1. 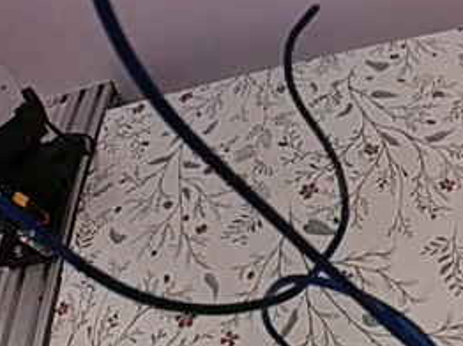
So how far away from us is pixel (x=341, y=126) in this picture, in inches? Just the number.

24

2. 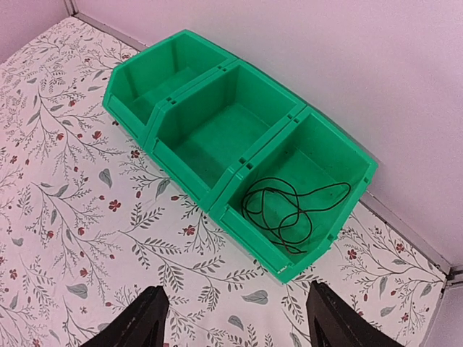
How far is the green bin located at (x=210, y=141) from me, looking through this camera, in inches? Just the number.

14

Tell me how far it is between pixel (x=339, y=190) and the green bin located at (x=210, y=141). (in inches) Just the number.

8

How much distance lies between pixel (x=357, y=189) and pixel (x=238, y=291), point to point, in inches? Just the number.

7

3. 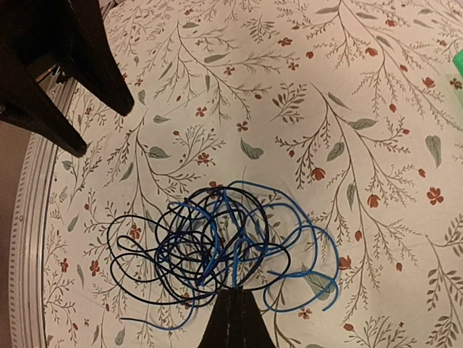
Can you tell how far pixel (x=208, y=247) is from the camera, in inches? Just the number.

8

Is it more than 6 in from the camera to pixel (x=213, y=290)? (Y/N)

Y

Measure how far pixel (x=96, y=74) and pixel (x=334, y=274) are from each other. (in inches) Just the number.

8

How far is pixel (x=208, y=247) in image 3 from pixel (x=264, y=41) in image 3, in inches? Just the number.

10

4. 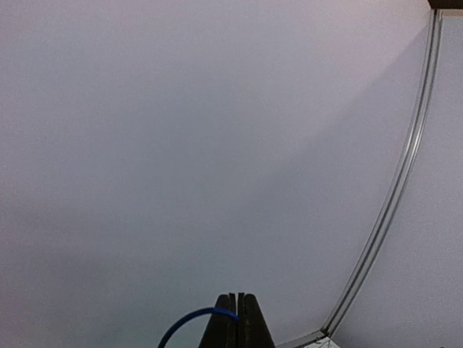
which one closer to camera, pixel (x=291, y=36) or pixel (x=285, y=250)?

pixel (x=291, y=36)

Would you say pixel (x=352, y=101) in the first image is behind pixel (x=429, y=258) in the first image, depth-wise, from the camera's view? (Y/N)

Y

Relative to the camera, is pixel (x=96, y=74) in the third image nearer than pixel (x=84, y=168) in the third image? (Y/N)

Y

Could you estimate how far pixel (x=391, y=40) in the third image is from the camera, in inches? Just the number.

9

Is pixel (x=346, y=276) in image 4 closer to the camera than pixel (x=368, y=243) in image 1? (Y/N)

N

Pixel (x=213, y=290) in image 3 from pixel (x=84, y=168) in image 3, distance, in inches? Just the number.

9

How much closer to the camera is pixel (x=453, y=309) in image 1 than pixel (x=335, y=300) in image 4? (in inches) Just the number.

7

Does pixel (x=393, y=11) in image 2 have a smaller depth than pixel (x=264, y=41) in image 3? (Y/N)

Y

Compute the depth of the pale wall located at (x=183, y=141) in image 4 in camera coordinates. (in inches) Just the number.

11

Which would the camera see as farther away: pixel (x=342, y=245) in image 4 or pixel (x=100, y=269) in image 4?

pixel (x=342, y=245) in image 4

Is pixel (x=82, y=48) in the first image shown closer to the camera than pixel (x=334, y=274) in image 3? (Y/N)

N

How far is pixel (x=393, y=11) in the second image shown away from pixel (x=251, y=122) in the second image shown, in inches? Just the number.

10

